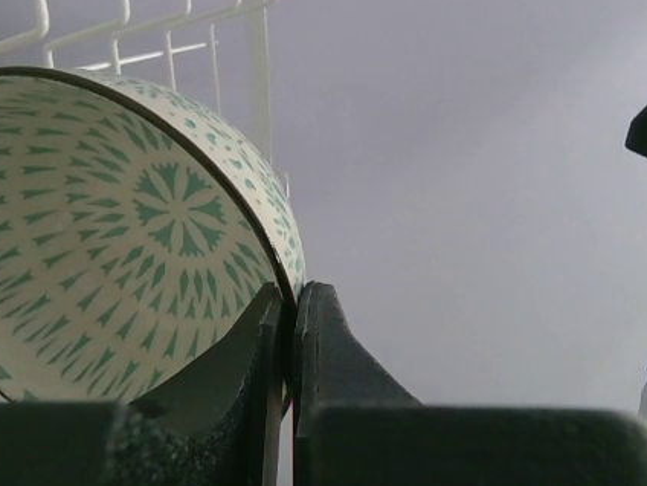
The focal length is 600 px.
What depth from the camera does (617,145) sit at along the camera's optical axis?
0.655 metres

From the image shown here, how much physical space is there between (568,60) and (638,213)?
0.711ft

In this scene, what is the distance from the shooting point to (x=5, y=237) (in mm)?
178

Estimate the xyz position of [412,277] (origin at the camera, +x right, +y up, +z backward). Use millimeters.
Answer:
(100, -38, -671)

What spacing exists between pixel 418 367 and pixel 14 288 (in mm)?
598

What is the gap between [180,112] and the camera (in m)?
0.133

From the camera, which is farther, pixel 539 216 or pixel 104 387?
pixel 539 216

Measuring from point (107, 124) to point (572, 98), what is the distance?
0.571 m

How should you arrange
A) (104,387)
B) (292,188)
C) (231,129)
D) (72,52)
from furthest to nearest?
(292,188) > (72,52) > (104,387) > (231,129)

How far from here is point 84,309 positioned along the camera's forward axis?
190mm

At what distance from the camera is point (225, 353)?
0.323 ft

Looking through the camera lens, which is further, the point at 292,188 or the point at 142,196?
the point at 292,188

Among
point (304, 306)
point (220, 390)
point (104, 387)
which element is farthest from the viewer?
point (104, 387)

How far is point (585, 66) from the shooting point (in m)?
0.608

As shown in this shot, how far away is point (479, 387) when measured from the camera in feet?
2.490

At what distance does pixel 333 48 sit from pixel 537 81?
217 mm

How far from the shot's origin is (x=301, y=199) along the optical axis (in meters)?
0.607

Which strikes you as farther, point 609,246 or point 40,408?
point 609,246

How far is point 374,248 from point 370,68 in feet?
0.624

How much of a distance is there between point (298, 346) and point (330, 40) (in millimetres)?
493

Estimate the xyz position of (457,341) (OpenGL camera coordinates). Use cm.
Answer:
(16.0, -11.7, -72.1)

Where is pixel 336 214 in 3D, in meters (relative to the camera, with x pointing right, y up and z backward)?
(0.013, 0.030, -0.621)

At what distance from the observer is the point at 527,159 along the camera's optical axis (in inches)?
25.17
